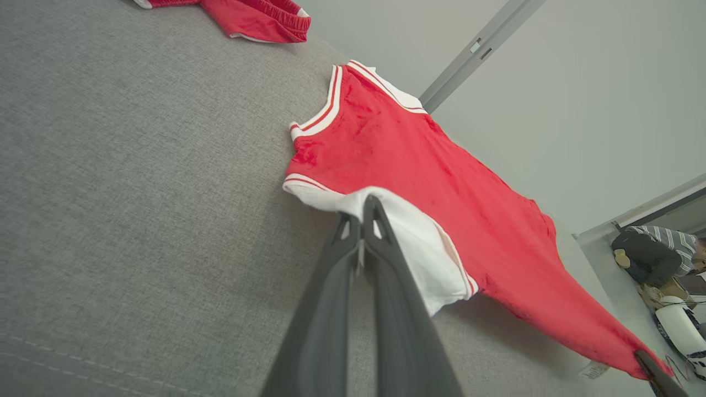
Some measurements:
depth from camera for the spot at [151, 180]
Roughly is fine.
~16 centimetres
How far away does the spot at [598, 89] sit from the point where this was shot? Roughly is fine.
~67 centimetres
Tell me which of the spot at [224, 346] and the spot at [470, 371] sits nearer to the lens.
the spot at [224, 346]
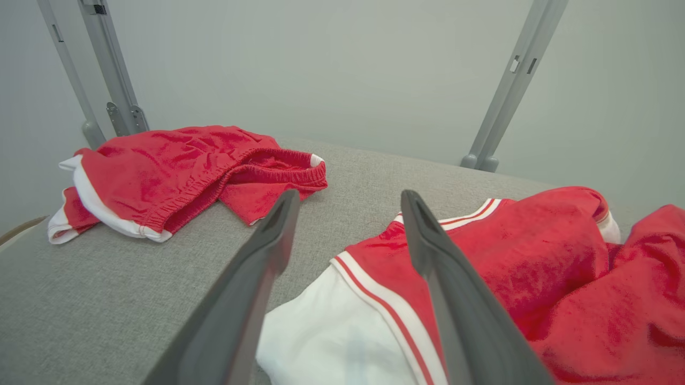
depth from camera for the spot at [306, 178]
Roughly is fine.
~26 centimetres
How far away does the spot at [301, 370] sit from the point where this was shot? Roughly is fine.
~14 centimetres
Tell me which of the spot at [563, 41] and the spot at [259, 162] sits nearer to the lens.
the spot at [259, 162]
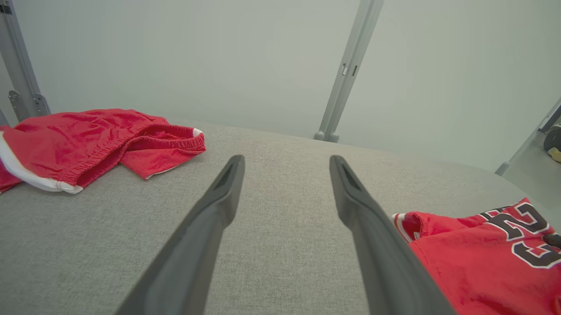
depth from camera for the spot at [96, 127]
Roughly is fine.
~31 centimetres
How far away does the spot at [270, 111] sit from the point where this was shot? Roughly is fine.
~72 centimetres
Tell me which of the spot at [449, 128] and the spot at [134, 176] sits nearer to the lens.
the spot at [134, 176]
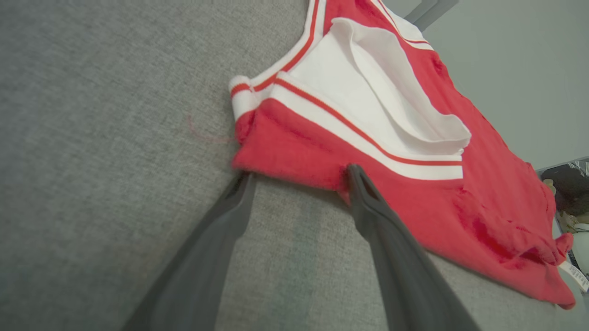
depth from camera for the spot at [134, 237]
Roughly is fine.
~7 centimetres
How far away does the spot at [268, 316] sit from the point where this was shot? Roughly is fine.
~9 centimetres
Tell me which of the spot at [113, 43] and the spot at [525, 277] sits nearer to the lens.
the spot at [113, 43]
